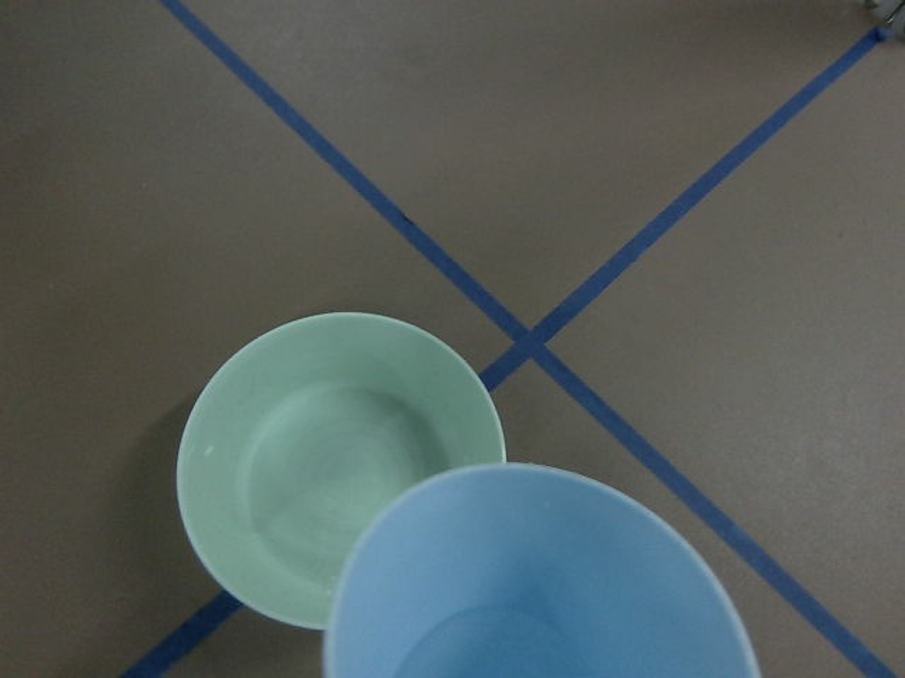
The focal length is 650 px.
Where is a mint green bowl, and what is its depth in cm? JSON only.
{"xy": [337, 410], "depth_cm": 28.9}
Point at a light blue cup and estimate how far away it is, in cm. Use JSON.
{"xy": [506, 571], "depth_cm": 17.4}
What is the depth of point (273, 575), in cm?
25.3
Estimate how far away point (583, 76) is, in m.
0.40
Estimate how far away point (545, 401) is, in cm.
30.6
